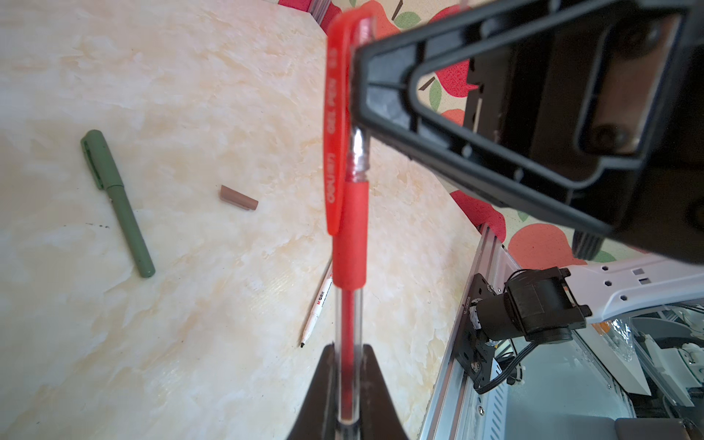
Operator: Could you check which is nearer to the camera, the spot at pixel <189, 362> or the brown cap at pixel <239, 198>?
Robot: the spot at pixel <189, 362>
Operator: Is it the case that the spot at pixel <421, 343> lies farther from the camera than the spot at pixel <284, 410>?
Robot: yep
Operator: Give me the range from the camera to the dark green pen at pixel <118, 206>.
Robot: approximately 21.0 centimeters
